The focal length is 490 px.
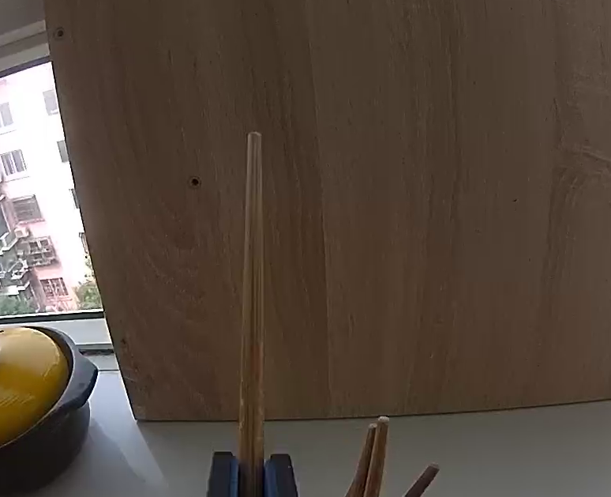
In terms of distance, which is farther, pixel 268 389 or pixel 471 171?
pixel 268 389

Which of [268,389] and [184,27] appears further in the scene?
[268,389]

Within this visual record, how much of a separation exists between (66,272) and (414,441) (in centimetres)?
40.3

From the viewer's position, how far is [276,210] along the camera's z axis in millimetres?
331

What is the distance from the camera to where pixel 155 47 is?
0.289 metres

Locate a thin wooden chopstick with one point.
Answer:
(252, 295)

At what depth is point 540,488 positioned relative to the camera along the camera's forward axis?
1.034 feet

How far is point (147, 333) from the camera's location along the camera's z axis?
0.364 meters

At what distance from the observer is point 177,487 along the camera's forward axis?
0.334 m

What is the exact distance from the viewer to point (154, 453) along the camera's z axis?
1.194ft

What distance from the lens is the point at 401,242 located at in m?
0.339

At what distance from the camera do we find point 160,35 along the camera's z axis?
0.939 feet

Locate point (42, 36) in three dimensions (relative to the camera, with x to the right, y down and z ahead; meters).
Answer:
(-0.200, -0.181, 0.323)

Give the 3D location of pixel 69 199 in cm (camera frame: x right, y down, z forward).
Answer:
(-23.9, -5.8, 45.8)

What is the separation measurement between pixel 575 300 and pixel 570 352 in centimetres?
5.1

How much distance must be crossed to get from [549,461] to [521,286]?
0.481 ft

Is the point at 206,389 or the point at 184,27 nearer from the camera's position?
the point at 184,27

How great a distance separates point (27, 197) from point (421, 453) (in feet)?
1.504
